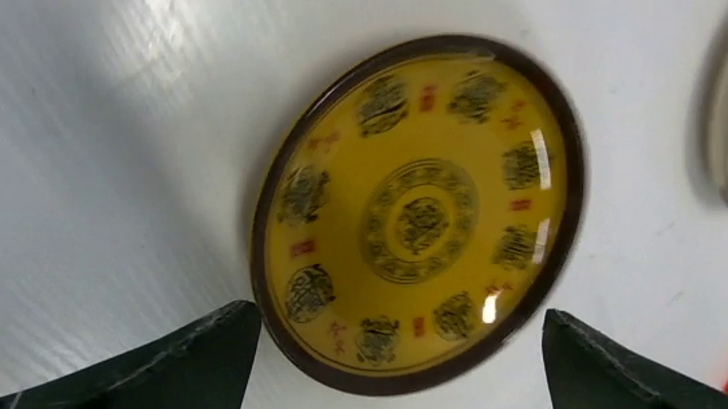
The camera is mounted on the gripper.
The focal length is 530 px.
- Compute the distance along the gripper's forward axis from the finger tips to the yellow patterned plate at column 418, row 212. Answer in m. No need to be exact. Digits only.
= 0.07
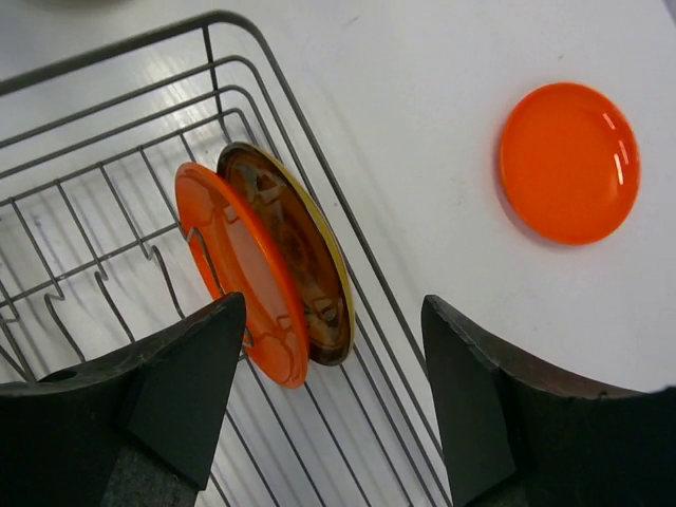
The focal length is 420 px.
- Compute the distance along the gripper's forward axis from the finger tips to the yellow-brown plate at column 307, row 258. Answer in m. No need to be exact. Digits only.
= 0.05
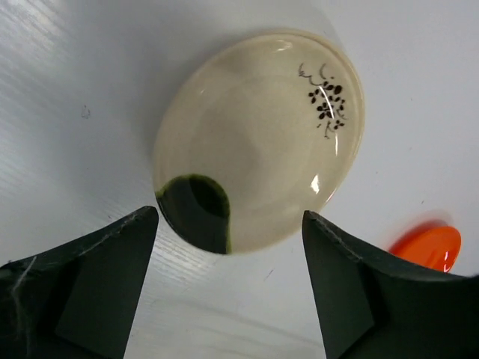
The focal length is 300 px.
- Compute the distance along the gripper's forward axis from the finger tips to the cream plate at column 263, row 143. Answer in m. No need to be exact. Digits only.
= 0.07
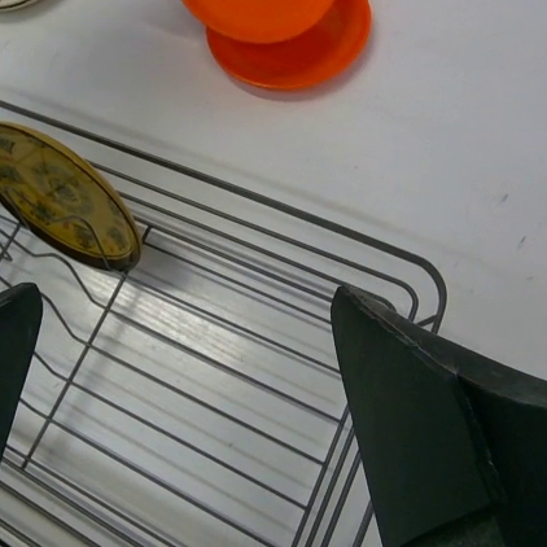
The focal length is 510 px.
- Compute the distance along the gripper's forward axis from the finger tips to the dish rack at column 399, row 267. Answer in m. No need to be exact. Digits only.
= 0.15
